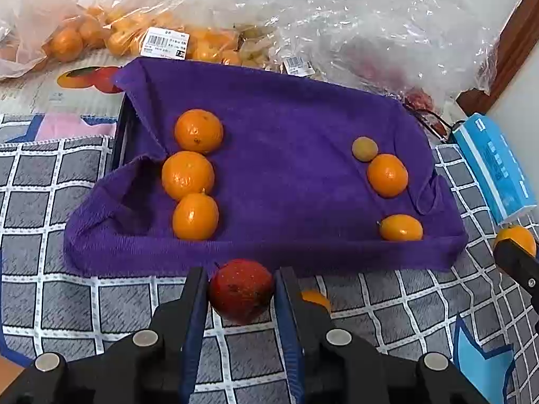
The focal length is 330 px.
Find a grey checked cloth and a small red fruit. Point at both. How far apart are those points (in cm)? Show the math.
Grey checked cloth: at (26, 185), depth ≈ 22.6 cm
Small red fruit: at (240, 288), depth ≈ 11.1 cm
Gap in the image plane ≈ 17.9 cm
Depth gap = 22.6 - 11.1 = 11.5 cm
Straight-line distance = √(gap in the image plane² + depth gap²) = √(17.9² + 11.5²) = 21.3 cm
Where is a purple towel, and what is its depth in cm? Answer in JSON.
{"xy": [297, 202], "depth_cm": 28.2}
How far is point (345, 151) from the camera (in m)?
0.334
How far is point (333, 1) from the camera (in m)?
0.320
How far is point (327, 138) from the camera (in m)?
0.341
